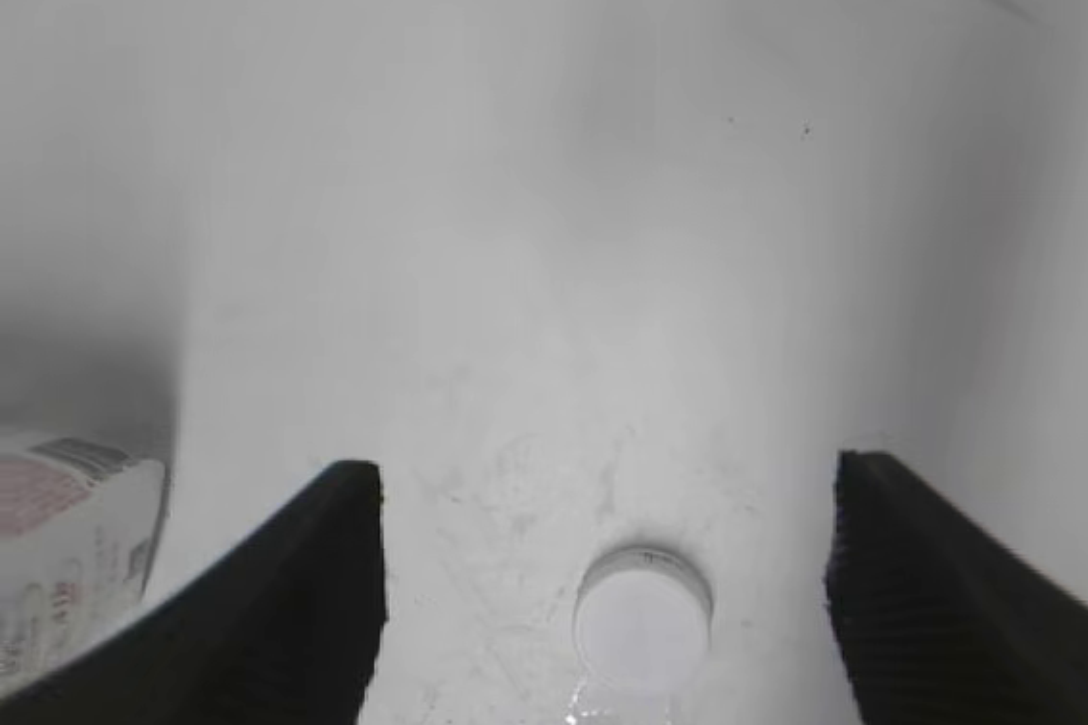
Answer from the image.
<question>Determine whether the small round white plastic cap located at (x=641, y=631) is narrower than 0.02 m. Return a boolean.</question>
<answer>False</answer>
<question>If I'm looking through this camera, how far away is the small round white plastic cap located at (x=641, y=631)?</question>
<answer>26.6 cm</answer>
